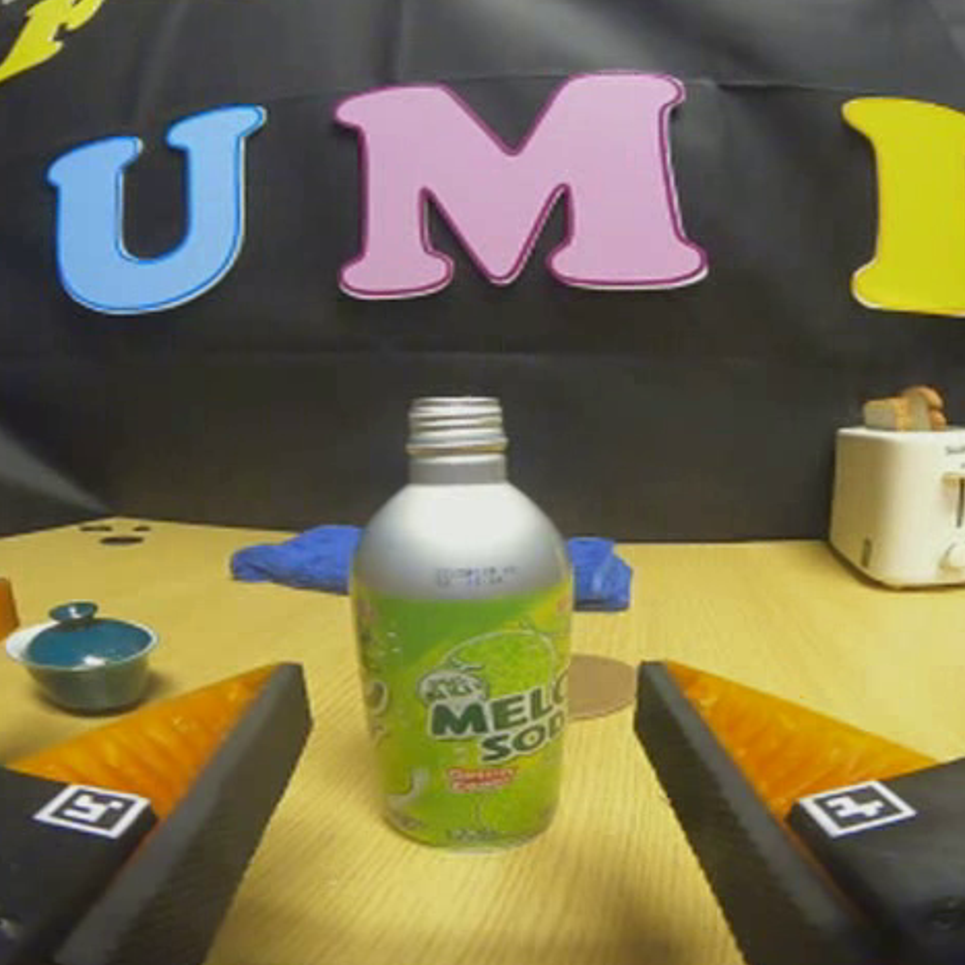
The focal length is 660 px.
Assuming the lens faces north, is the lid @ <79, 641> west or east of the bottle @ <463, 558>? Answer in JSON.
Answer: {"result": "west"}
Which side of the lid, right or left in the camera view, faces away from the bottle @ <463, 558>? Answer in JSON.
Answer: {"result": "left"}
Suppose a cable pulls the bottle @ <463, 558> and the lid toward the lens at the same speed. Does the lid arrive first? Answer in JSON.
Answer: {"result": "no"}
